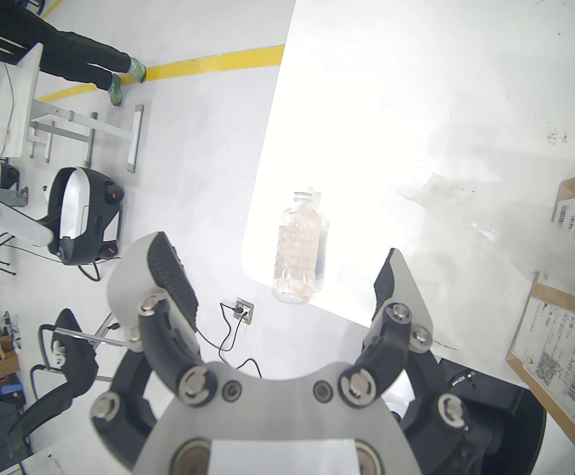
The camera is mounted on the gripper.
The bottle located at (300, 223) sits 34 centimetres from the camera.
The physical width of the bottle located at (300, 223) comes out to 6 centimetres.
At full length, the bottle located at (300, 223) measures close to 19 centimetres.
